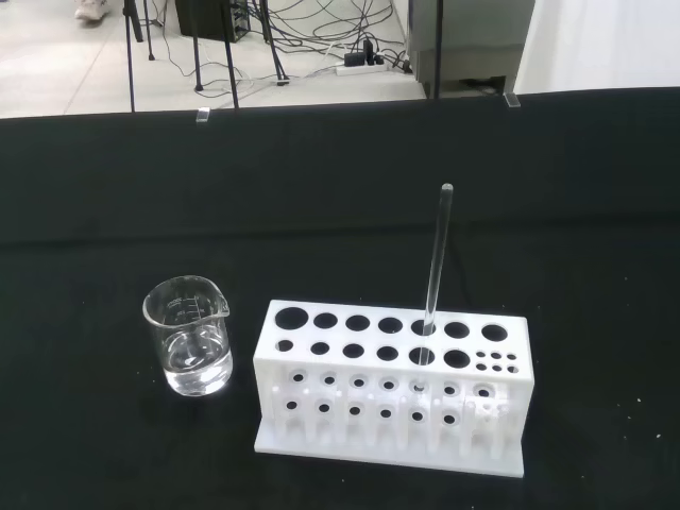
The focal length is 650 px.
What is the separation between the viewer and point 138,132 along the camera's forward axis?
1007 mm

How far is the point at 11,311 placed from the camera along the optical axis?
71.4 centimetres

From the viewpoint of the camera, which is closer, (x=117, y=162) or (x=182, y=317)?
(x=182, y=317)

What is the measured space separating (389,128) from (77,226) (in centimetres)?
47.2

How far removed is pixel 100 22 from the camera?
335.9cm

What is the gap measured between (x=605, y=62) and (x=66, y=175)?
3.495ft

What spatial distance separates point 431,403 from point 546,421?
0.124m

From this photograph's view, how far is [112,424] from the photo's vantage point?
59.8 centimetres

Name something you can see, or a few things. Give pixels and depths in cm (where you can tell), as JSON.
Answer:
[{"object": "beaker", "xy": [189, 335]}, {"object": "rod", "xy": [435, 261], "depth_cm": 47.1}, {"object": "rack", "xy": [394, 387], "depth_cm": 54.3}]

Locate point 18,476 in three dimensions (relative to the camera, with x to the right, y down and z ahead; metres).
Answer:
(-0.277, 0.189, 0.558)

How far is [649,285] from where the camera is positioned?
0.723m

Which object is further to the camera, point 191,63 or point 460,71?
point 191,63

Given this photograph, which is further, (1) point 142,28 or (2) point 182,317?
(1) point 142,28

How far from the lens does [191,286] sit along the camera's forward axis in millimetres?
609

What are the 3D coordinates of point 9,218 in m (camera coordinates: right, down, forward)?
(-0.430, -0.049, 0.844)

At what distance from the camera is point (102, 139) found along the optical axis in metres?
0.992

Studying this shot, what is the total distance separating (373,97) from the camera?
269.1cm

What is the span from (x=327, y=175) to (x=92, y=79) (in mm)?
2327
